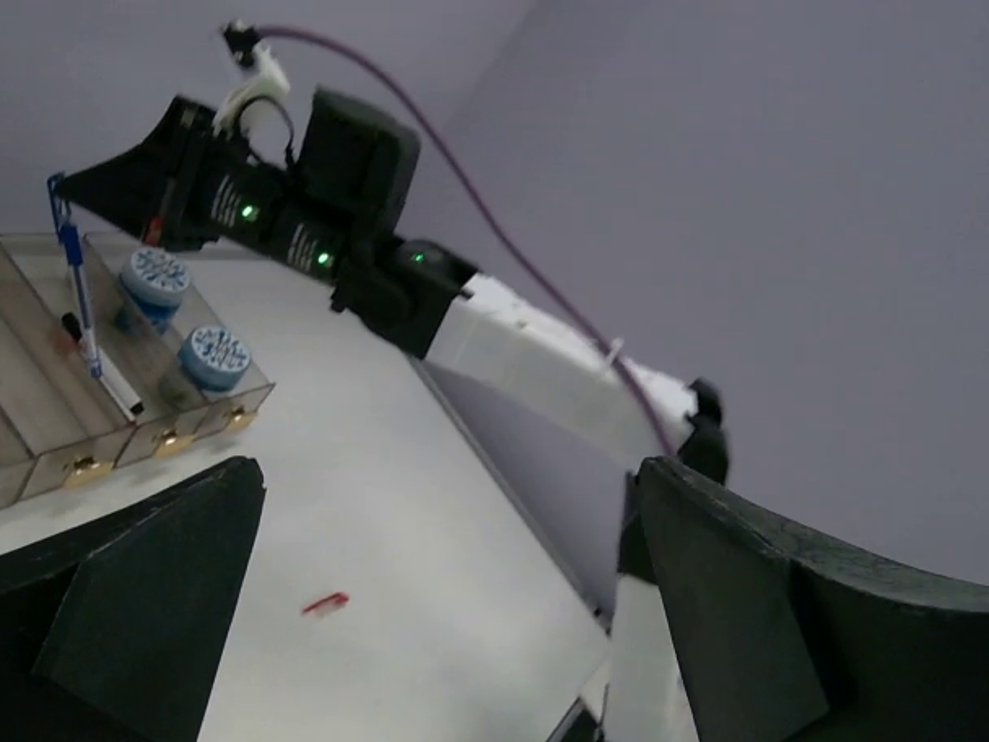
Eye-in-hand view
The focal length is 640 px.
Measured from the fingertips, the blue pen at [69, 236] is 44.9 cm away.
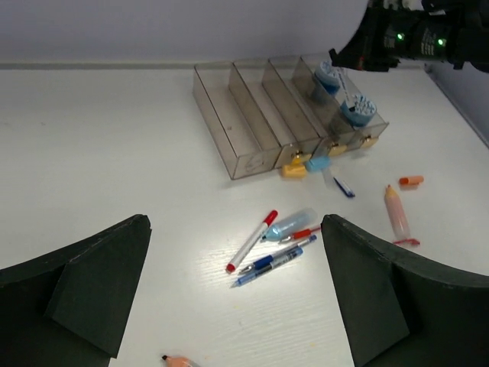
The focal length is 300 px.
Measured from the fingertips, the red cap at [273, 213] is 33.0 cm away.
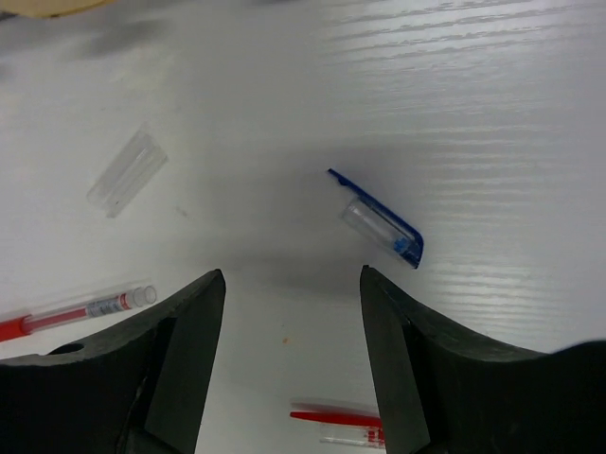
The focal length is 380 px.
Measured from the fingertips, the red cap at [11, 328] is 16.9 cm away.
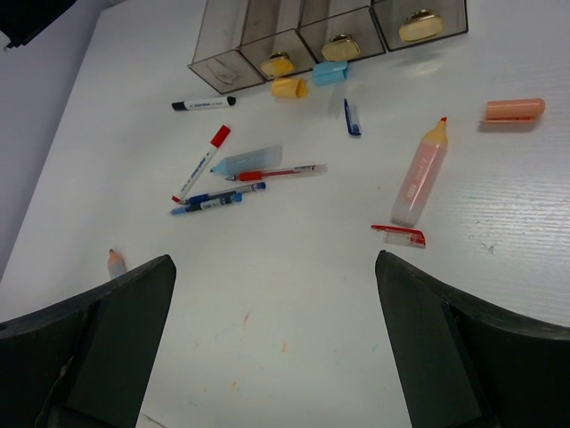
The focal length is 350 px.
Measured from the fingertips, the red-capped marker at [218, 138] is 34.7 cm away.
